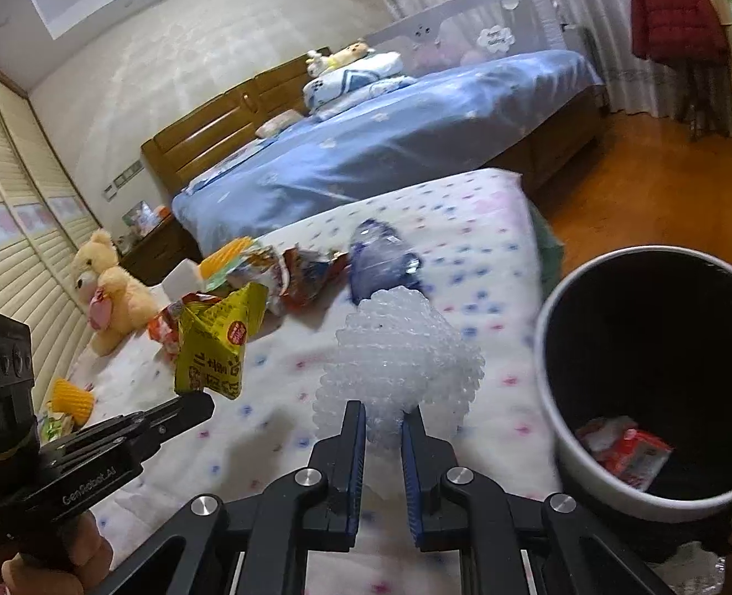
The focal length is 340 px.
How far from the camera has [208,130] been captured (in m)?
2.131

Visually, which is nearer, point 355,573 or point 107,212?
point 355,573

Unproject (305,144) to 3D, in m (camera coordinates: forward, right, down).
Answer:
(0.728, -0.140, -0.355)

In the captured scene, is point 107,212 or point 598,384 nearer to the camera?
point 598,384

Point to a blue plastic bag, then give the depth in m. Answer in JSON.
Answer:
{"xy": [377, 264], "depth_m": 0.224}

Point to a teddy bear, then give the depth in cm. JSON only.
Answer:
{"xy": [106, 286], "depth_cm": 47.7}

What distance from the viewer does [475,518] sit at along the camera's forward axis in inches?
2.24

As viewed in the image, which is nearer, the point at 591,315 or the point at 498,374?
the point at 498,374

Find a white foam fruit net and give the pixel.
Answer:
(399, 364)

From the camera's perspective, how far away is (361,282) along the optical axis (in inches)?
8.91

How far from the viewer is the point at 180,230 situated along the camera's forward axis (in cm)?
204.4

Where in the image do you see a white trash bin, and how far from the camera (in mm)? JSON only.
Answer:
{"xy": [593, 475], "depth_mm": 118}

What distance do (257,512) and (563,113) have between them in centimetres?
151.2

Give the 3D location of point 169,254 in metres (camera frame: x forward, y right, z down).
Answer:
(2.031, -1.334, -0.310)

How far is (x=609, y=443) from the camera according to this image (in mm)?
235

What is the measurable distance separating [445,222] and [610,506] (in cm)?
26.3

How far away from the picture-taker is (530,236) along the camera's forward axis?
10.79 inches

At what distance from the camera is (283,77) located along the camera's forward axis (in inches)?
90.18

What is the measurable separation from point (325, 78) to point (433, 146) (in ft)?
4.026

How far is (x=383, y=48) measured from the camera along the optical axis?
203.6cm

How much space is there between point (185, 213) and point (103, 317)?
3.941 ft
